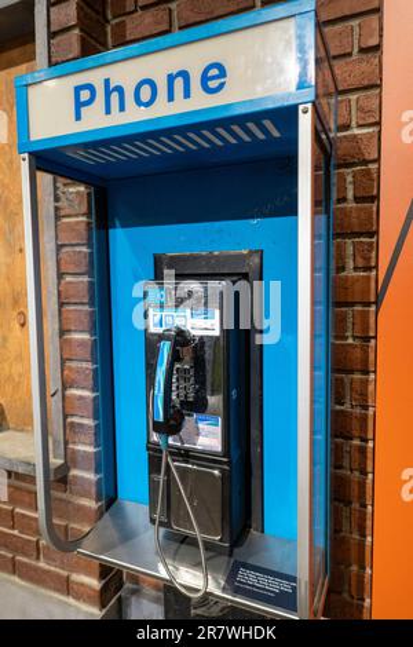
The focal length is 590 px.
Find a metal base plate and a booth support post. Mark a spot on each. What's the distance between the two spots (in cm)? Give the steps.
Metal base plate: at (183, 555), depth ≈ 135.5 cm
Booth support post: at (306, 372), depth ≈ 101.4 cm
Difference across the image ≈ 50.4 cm
Depth difference = 135.5 - 101.4 = 34.1 cm
Straight-line distance = √(difference across the image² + depth difference²) = √(50.4² + 34.1²) = 60.9 cm
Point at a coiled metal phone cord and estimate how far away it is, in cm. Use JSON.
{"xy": [193, 522], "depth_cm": 127.4}
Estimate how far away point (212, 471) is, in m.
1.28
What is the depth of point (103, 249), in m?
1.51
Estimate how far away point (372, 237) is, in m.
1.29
